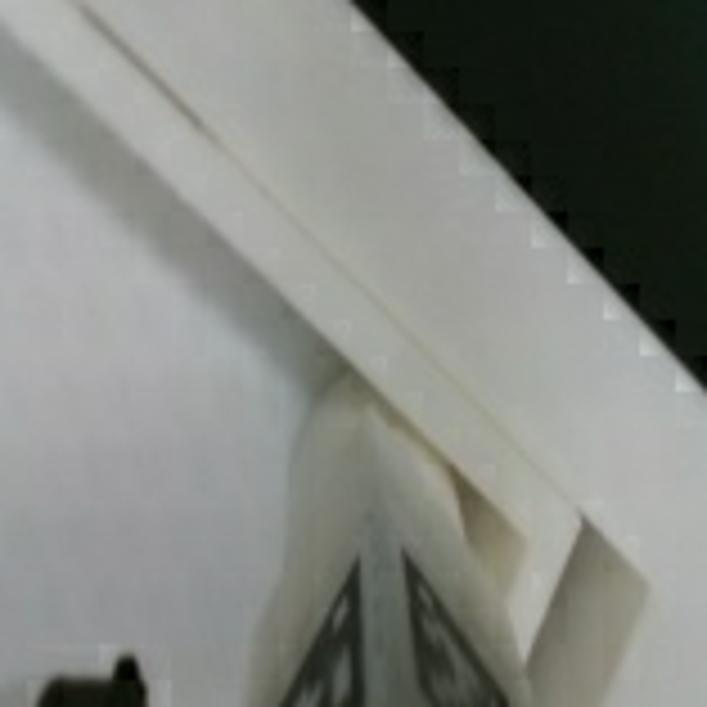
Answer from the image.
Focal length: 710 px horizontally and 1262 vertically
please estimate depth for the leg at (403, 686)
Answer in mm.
73 mm
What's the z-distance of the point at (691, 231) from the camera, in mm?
138 mm
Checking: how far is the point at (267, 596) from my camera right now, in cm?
14.7 cm
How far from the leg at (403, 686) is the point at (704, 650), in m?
0.075 m
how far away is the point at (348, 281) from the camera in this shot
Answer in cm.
11.1 cm
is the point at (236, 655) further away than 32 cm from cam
no
